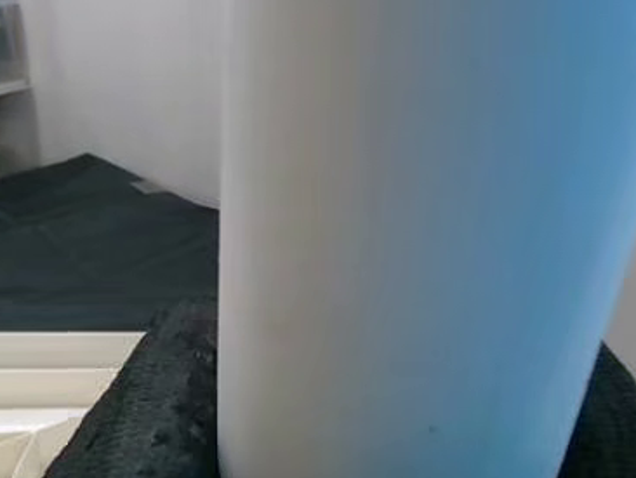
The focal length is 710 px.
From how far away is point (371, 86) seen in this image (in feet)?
0.175

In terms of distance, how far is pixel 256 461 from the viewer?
0.061m

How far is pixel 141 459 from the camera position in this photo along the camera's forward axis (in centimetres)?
6.0

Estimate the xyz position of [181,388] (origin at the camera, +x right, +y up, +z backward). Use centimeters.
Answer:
(-1.3, -1.5, -6.8)

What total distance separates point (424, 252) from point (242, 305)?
0.016m

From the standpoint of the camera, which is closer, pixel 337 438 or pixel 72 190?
pixel 337 438

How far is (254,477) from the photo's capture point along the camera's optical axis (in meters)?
0.062

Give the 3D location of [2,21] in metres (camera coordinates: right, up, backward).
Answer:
(-0.421, 0.291, -0.926)

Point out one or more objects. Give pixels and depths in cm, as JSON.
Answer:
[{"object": "leg", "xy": [447, 233], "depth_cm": 5.3}]

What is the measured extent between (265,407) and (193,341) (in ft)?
0.064

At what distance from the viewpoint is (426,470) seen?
0.186 ft

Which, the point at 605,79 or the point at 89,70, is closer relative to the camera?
the point at 605,79

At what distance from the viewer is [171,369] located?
7.1 centimetres

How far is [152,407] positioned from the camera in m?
0.066

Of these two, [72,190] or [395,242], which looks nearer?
[395,242]

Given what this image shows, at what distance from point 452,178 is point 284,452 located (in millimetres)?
27

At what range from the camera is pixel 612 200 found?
56mm
